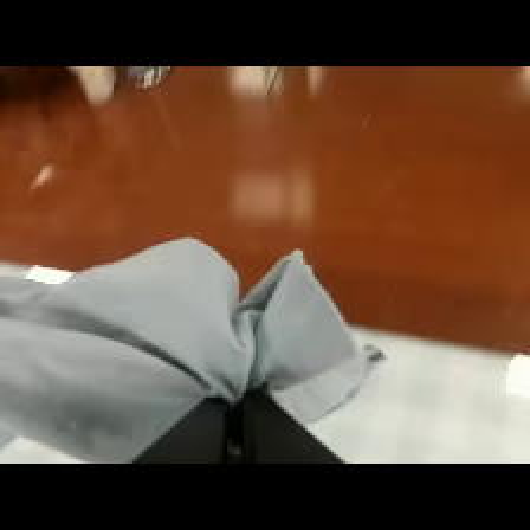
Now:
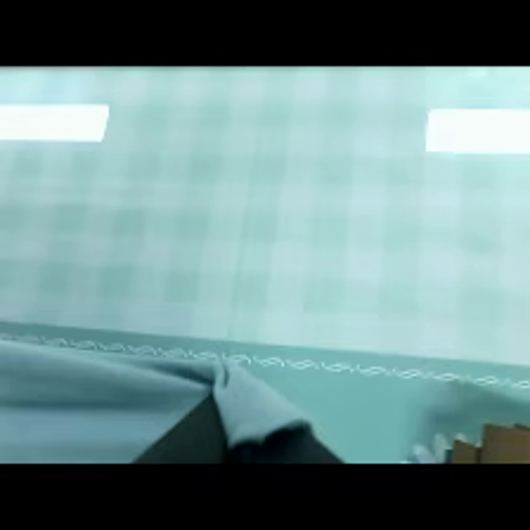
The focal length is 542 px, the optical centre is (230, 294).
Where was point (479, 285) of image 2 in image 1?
out of view
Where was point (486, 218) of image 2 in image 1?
out of view
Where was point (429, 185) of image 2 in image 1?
out of view
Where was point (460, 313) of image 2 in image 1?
out of view
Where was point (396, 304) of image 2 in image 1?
out of view
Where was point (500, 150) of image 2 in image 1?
out of view
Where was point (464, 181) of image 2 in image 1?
out of view
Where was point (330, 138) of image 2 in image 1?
[430, 403]
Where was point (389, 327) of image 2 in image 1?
out of view
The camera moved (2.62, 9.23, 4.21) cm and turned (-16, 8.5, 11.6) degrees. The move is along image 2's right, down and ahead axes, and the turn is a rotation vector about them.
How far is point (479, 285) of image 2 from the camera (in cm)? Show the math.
Match in image 1: out of view, so can't triangulate
Depth by eye ≈ 57.2 cm
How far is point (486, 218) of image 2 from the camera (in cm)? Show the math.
Match in image 1: out of view, so can't triangulate
Depth by eye ≈ 59.8 cm
